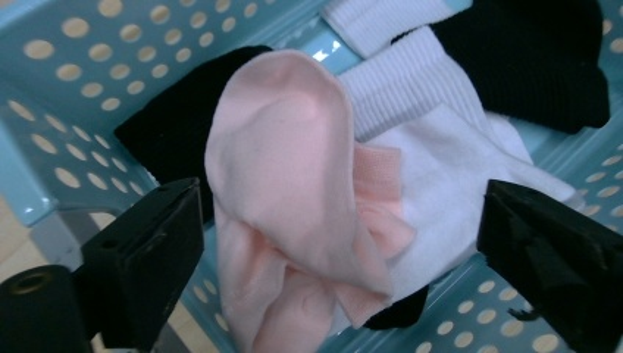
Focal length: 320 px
1. distance camera the black sock @ [169, 133]
Roughly is fine.
roughly 18 cm
2. Which of these is closer to the viewer: pixel [171, 162] or the pink sock @ [294, 191]?
the pink sock @ [294, 191]
3. Tell me the distance from the viewpoint to pixel [441, 153]. Roughly is fine.
roughly 16 cm
4. Give me the depth of pixel [520, 150]. Roughly is fine.
roughly 18 cm
5. Let me know the depth of the white sock @ [448, 161]. Roughly is fine.
roughly 16 cm
6. How far is pixel [463, 97] from me, looking through this camera? Roughly is fine.
roughly 17 cm
7. Tell me the distance between the camera and pixel [275, 186]. Roughly is fine.
roughly 14 cm
8. distance the white sock @ [448, 161] and the black sock @ [169, 133]
Roughly is fine.
roughly 15 cm
